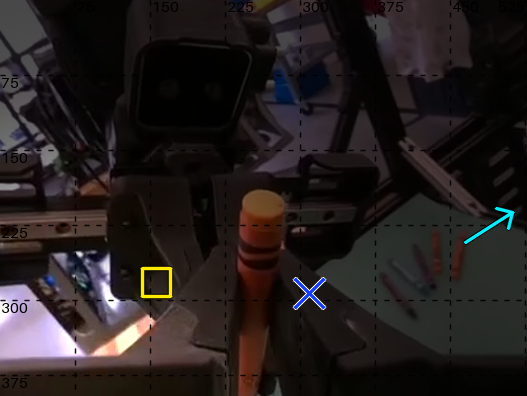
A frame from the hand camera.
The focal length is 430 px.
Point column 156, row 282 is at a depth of 16.8 cm.
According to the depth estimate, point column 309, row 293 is 8.1 cm from the camera.
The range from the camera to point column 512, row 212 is 77.2 cm.
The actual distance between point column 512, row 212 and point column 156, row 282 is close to 76.1 cm.
